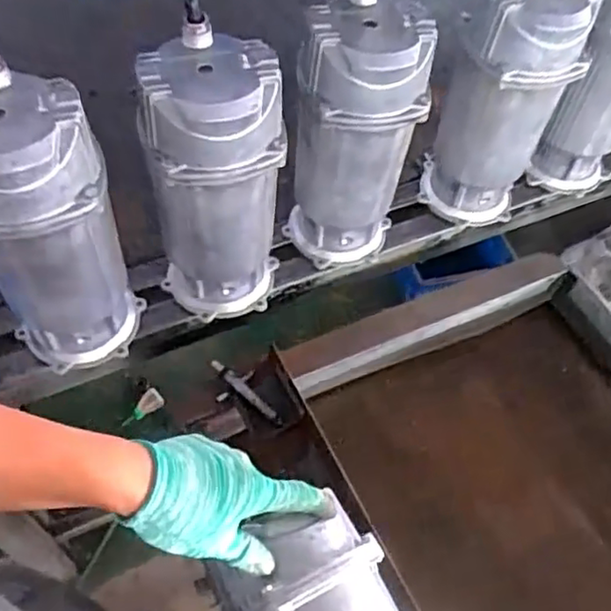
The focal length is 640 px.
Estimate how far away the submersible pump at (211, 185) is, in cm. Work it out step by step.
Edge pixels: (203, 14), (230, 318)
Real span: about 31.8 cm
Span in pixels = sqrt((230 - 203)^2 + (318 - 14)^2) = 305 px
Depth = focal length * real span / span in pixels = 640 * 31.8 / 305 = 66.7 cm
